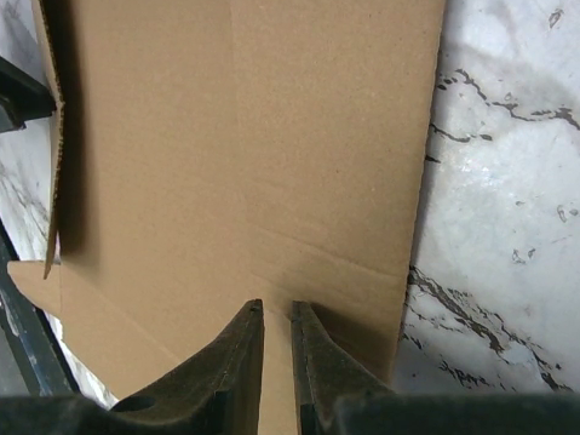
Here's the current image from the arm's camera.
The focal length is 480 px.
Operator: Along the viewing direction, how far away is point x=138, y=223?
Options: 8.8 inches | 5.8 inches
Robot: 8.8 inches
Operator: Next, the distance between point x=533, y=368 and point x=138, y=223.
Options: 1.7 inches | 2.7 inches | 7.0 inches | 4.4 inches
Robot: 7.0 inches
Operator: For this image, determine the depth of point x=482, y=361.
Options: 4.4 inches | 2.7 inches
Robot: 4.4 inches
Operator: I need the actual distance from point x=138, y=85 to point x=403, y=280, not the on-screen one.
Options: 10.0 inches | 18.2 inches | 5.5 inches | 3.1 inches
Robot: 5.5 inches
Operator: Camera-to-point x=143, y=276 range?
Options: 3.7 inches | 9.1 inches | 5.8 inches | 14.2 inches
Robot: 9.1 inches
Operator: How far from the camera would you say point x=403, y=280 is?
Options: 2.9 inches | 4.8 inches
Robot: 4.8 inches
